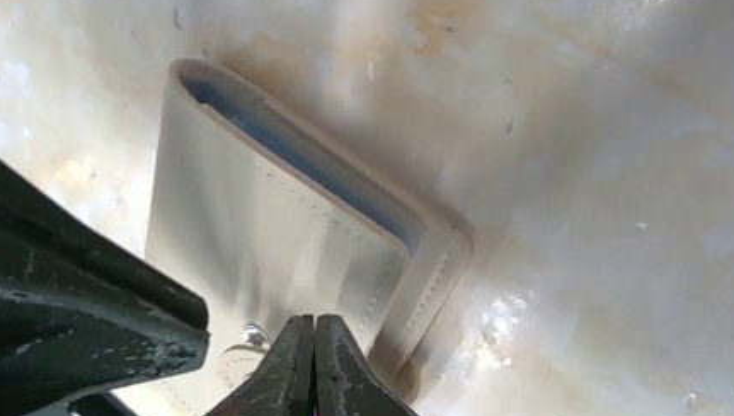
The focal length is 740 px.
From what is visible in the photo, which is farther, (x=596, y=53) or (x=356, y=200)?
(x=356, y=200)

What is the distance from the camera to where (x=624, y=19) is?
0.393ft

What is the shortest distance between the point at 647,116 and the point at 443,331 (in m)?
0.071

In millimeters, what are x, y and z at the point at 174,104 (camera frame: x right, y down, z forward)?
(-43, -23, 163)

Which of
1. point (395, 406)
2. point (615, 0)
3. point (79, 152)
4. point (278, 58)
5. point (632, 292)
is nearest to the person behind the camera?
point (395, 406)

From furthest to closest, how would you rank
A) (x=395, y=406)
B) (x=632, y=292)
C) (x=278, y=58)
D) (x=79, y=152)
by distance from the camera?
(x=79, y=152), (x=278, y=58), (x=632, y=292), (x=395, y=406)

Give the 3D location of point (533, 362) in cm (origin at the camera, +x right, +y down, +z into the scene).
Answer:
(3.6, 3.4, 16.1)

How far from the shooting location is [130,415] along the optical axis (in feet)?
0.996

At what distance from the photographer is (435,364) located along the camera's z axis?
7.05 inches

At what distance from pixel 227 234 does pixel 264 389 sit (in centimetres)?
7.2

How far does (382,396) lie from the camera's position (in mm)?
100

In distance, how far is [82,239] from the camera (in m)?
0.142

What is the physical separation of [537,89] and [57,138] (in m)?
0.164

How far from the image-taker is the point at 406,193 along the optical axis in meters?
0.160

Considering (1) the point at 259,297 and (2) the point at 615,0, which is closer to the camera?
(2) the point at 615,0

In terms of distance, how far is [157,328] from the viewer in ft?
0.495

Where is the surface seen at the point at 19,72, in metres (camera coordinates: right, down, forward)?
(-0.110, -0.043, 0.228)

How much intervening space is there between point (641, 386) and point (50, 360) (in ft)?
0.390

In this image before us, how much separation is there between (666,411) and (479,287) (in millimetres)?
44

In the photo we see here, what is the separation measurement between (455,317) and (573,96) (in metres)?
0.061

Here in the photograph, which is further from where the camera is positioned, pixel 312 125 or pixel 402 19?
pixel 312 125

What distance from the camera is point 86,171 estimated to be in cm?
23.1

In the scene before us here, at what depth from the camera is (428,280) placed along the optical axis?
15.8 cm
